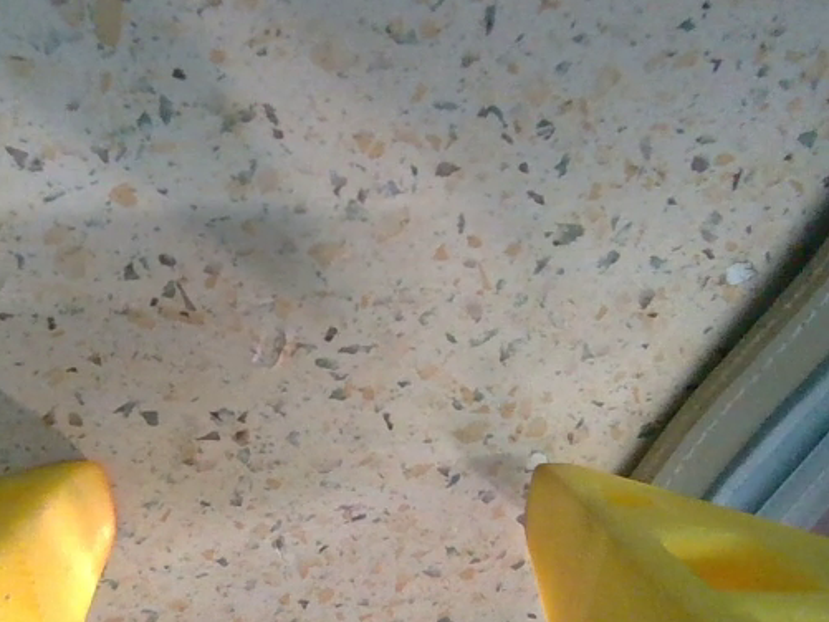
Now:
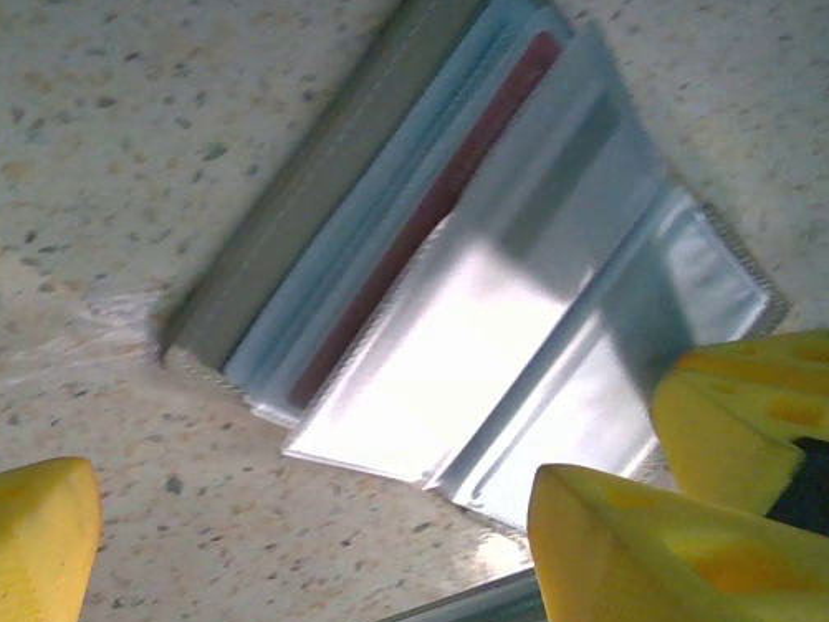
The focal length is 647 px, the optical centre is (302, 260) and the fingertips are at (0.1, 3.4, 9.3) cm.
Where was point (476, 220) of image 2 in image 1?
out of view
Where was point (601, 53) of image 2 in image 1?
out of view
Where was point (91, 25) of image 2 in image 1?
[444, 71]
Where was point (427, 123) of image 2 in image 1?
out of view
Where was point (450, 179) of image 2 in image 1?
out of view
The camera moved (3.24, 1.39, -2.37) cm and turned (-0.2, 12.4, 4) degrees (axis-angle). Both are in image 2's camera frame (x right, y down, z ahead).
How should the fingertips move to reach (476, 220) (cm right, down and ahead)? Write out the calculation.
In image 1: out of view, so can't triangulate
Depth ≈ 13.3 cm
Right of the camera = (x - centre x) * depth / focal length = (476 - 302) * 13.3 / 647 = 3.6 cm
Down from the camera = (y - centre y) * depth / focal length = (220 - 260) * 13.3 / 647 = -0.8 cm
Offset = (right, down, depth) - fingertips = (3.6, -0.8, 13.3) - (0.1, 3.4, 9.3) = (3.5, -4.2, 4.0) cm
Would the fingertips close on that exact spot? no
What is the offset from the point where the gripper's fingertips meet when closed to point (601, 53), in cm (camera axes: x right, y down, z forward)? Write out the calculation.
In image 1: out of view, so can't triangulate
Depth ≈ 13.1 cm
Right of the camera = (x - centre x) * depth / focal length = (601 - 302) * 13.1 / 647 = 6.1 cm
Down from the camera = (y - centre y) * depth / focal length = (53 - 260) * 13.1 / 647 = -4.2 cm
Offset = (right, down, depth) - fingertips = (6.1, -4.2, 13.1) - (0.1, 3.4, 9.3) = (6.0, -7.6, 3.8) cm
Would the fingertips close on that exact spot? no
